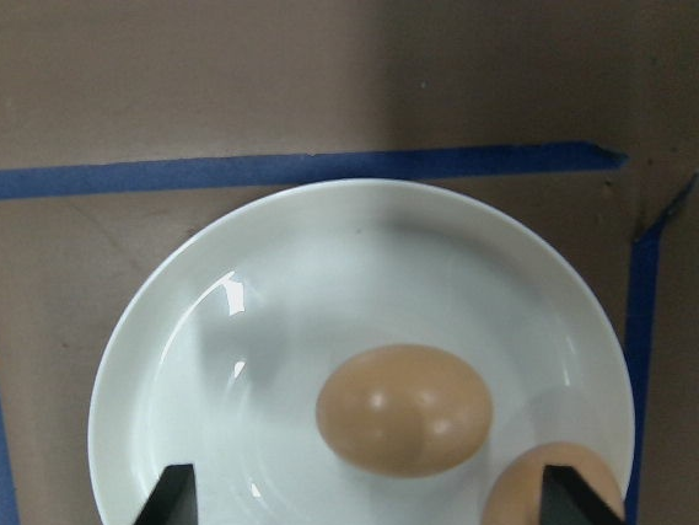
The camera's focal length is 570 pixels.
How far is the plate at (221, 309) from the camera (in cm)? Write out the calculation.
Real span: about 17.9 cm
Edge pixels: (95, 385), (629, 385)
Span in pixels = 629 - 95 = 534 px
Distance from the camera = focal length * real span / span in pixels = 570 * 17.9 / 534 = 19.1 cm
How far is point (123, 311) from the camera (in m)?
0.204
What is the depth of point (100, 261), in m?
0.201
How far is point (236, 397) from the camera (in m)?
0.204
